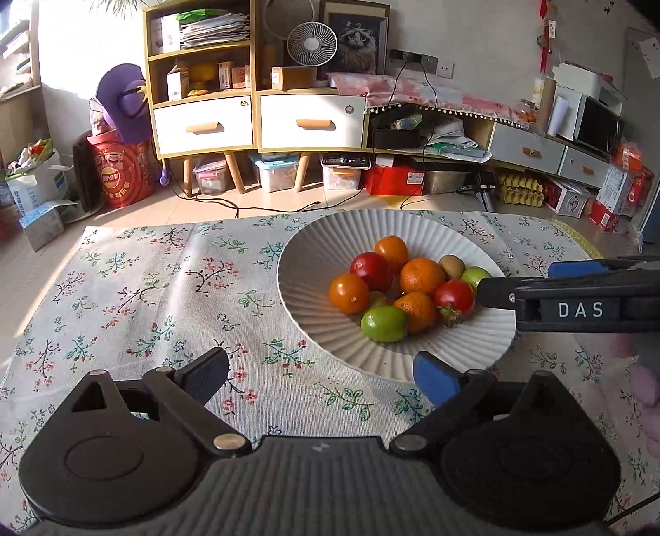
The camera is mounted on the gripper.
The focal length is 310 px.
camera-to-spot at pixel (287, 386) distance: 20.6 cm.
camera-to-spot at pixel (437, 236) distance: 30.6 cm.
camera-to-spot at pixel (501, 335) distance: 20.6 cm.
camera-to-spot at pixel (488, 48) distance: 94.2 cm.
camera-to-spot at pixel (393, 146) distance: 101.8 cm.
camera-to-spot at pixel (414, 71) distance: 100.4 cm.
